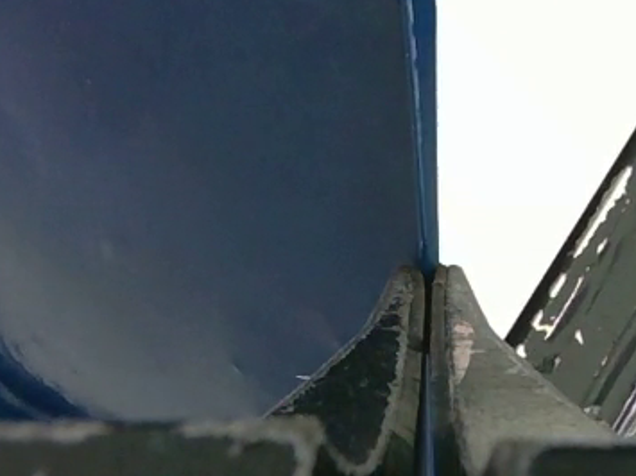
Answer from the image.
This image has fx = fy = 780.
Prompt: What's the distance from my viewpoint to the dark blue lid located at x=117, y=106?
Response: Somewhere near 17 centimetres.

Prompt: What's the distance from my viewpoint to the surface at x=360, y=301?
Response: Somewhere near 16 centimetres.

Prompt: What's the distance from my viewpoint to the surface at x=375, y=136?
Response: Somewhere near 14 centimetres.

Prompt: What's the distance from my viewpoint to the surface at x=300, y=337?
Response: Somewhere near 17 centimetres.

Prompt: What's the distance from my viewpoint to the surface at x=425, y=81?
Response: Somewhere near 13 centimetres.

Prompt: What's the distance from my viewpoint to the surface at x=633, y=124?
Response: Somewhere near 32 centimetres.

